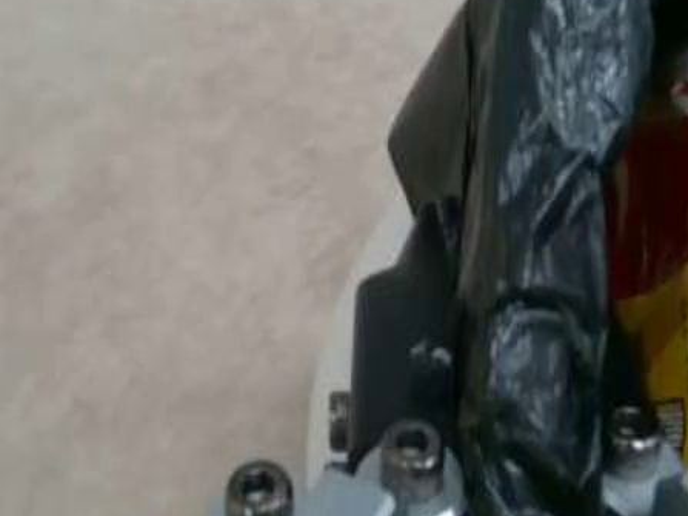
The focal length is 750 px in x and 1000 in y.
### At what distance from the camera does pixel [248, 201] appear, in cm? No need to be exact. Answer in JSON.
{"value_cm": 52}

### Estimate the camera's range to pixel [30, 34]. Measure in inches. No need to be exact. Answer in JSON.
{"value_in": 22}

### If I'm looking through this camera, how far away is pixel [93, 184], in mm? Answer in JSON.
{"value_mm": 520}

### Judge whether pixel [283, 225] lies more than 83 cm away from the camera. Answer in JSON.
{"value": false}

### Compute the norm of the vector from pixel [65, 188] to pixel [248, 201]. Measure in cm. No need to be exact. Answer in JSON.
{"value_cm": 13}

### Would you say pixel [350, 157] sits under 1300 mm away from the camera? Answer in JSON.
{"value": true}

